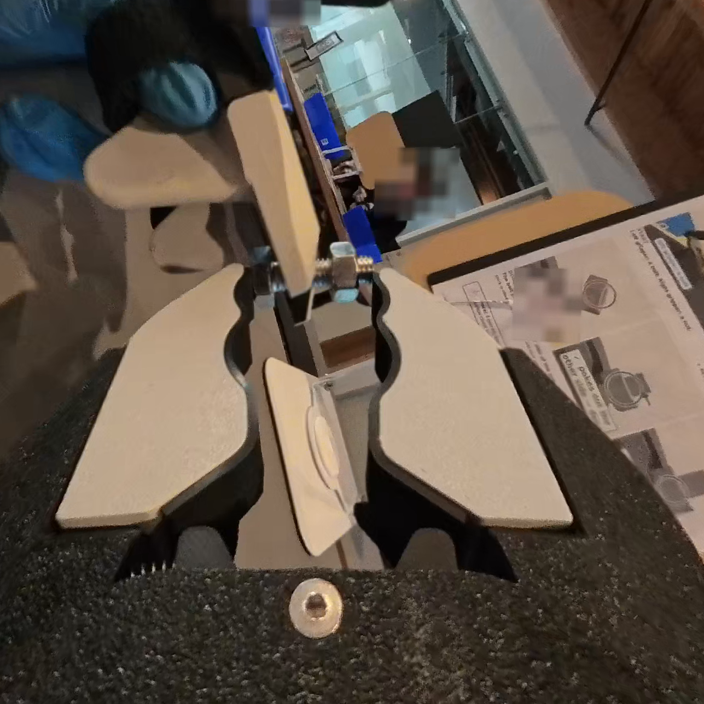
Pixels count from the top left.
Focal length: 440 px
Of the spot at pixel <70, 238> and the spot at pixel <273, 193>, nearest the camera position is the spot at pixel <273, 193>.
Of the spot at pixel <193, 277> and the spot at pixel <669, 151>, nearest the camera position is the spot at pixel <193, 277>.
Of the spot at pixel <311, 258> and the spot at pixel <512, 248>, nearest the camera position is the spot at pixel <311, 258>.
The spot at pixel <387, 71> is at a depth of 4.364 metres.
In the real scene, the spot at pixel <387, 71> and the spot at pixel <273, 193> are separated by 5.169 metres, point to point.
